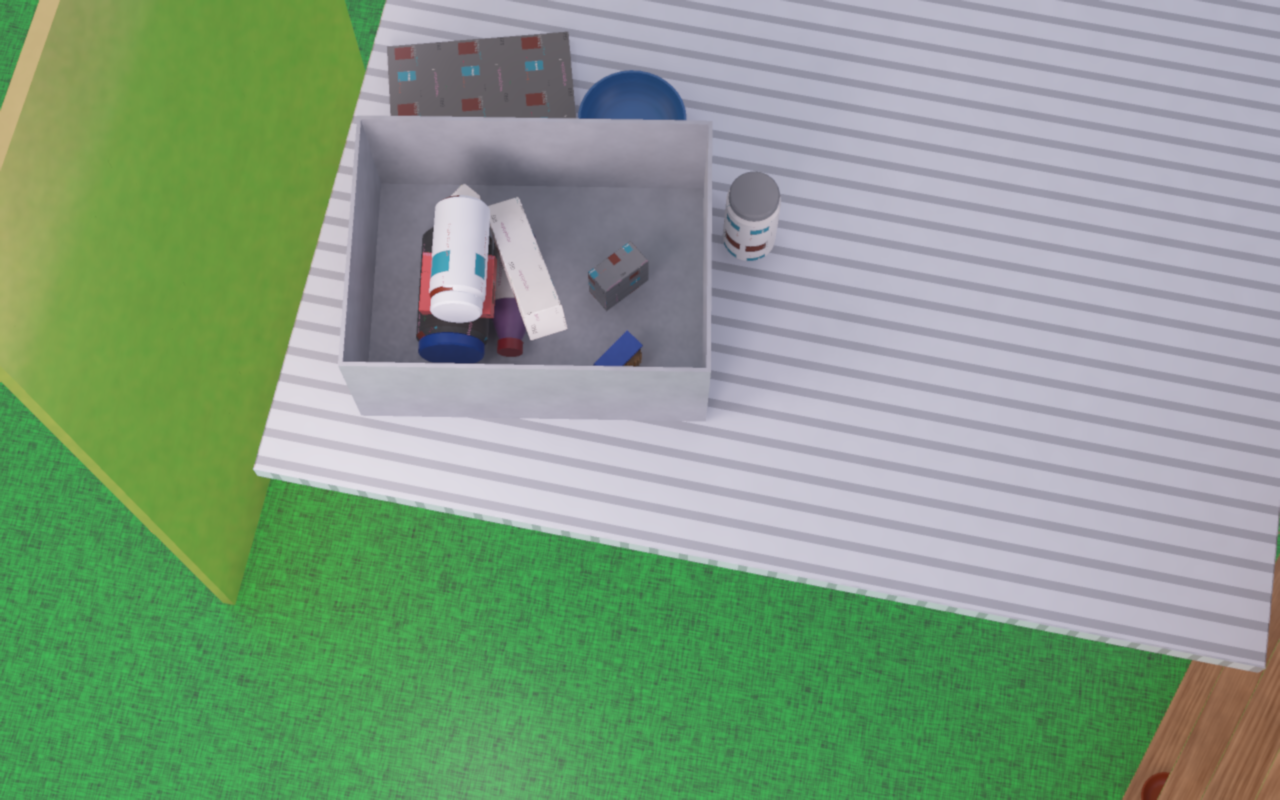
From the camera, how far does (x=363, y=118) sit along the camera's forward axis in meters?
2.050

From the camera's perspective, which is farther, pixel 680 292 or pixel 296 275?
pixel 296 275

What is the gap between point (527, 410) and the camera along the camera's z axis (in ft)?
6.844

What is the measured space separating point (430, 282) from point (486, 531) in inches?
39.80

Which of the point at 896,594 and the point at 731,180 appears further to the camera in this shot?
the point at 731,180

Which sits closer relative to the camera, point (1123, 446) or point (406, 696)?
point (1123, 446)

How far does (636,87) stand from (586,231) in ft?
0.647

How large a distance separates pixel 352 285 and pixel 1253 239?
3.508 feet

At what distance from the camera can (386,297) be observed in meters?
2.160

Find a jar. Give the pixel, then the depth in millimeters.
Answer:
(751,216), 2060 millimeters

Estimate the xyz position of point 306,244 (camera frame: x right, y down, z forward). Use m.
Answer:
(-0.539, -0.251, 2.943)

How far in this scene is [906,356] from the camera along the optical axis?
213.8 centimetres

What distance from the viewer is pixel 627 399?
6.702ft

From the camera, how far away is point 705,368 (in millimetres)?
1953

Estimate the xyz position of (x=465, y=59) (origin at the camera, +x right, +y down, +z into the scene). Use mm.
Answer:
(-216, -421, 2253)

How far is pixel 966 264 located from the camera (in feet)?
7.137

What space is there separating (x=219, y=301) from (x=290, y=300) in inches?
14.49

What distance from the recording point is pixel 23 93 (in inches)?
70.95
